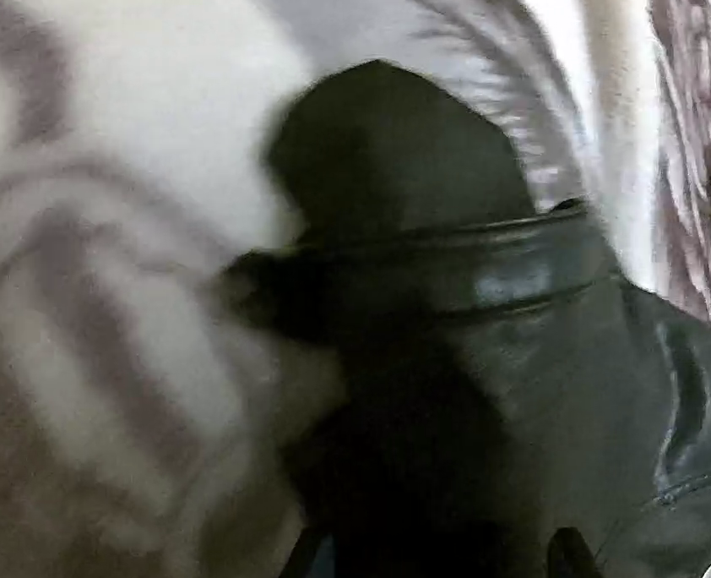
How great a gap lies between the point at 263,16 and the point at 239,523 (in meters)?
0.15

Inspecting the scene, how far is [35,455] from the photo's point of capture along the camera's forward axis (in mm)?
108

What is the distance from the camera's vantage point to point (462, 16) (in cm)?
19.5

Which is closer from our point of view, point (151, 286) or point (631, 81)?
point (151, 286)

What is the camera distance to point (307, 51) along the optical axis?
153 mm

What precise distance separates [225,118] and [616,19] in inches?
9.76

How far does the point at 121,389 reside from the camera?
0.403ft

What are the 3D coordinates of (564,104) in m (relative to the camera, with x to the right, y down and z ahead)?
(0.104, -0.102, 0.243)

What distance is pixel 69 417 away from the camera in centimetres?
11.4

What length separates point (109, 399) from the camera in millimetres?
121

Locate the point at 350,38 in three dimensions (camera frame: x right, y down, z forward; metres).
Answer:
(-0.004, -0.086, 0.162)

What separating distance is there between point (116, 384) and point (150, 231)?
0.04 m

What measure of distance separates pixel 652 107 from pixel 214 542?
1.054 feet

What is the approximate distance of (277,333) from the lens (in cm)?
15.1

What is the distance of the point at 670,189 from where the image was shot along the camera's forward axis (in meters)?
0.35

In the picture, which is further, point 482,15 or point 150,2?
point 482,15

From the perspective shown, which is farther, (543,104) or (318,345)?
(543,104)
